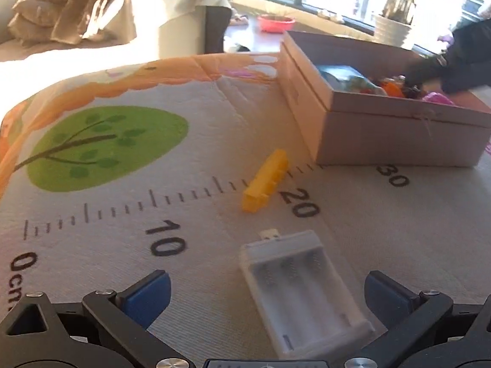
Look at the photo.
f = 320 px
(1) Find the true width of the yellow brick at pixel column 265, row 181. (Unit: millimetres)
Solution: 20 millimetres
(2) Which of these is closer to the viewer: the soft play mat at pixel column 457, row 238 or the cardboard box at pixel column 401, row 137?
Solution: The soft play mat
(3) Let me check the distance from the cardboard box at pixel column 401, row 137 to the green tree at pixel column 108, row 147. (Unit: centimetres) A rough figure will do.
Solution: 26 centimetres
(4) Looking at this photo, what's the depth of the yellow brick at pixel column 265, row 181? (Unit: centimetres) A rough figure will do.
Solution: 23 centimetres
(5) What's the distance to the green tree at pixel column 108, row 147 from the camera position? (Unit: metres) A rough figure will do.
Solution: 0.26 metres
